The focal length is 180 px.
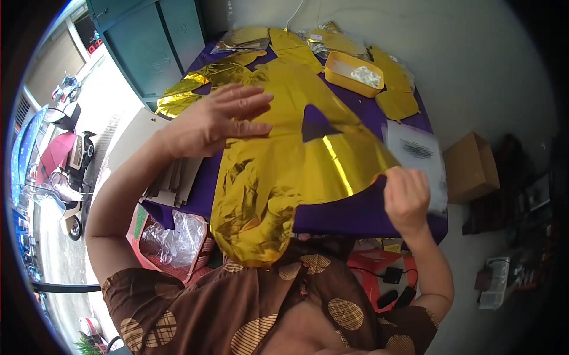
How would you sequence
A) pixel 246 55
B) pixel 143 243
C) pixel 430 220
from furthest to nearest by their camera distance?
pixel 143 243 > pixel 246 55 > pixel 430 220

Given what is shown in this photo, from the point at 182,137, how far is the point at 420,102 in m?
0.784

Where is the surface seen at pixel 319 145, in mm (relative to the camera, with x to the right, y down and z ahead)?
(47, -46, 266)

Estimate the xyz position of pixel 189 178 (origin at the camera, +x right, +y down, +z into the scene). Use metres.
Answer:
(-0.221, 0.003, 0.366)

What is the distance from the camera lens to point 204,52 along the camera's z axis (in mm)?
554

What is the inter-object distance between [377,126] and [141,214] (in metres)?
1.596

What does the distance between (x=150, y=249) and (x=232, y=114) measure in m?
0.984

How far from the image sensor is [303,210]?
370 mm

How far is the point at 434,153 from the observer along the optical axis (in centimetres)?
42.8

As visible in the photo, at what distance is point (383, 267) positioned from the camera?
655 mm

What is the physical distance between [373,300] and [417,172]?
66.4cm

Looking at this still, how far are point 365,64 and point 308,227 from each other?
1.827ft

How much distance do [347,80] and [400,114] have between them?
0.205 metres

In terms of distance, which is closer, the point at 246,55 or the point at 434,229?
the point at 434,229

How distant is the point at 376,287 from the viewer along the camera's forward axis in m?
0.611

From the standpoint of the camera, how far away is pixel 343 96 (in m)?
0.500

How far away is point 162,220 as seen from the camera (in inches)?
19.75

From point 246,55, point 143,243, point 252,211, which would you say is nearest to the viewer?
point 252,211

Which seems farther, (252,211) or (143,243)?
(143,243)

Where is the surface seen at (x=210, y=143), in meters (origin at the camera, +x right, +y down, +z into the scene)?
(-0.099, -0.042, 0.217)

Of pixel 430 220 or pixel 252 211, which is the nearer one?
pixel 252 211

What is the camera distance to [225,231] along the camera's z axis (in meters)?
0.225

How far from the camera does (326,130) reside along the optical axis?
0.276 m
